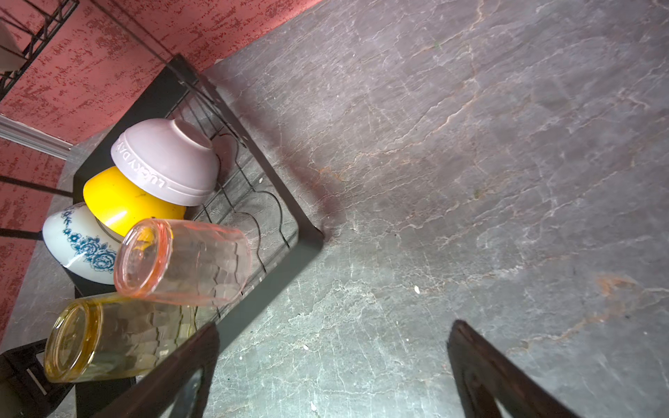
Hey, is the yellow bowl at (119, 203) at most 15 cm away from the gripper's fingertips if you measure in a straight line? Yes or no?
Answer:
no
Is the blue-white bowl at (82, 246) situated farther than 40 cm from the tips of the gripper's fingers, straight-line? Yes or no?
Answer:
no
